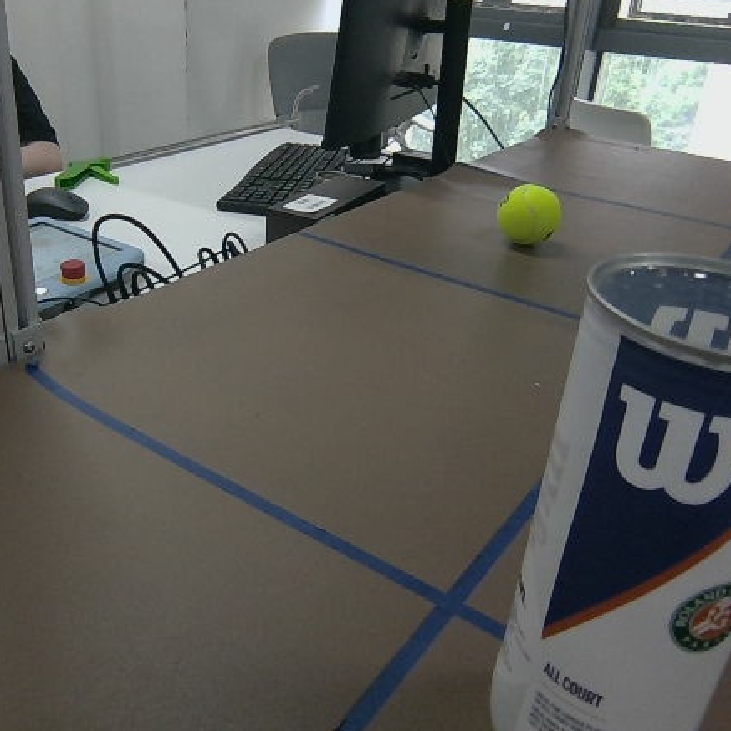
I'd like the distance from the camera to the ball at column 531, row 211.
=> In camera coordinates, the ball at column 531, row 211 has a depth of 33.5 in.
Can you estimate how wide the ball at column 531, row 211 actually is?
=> To grasp the ball at column 531, row 211, the gripper must open about 2.6 in.
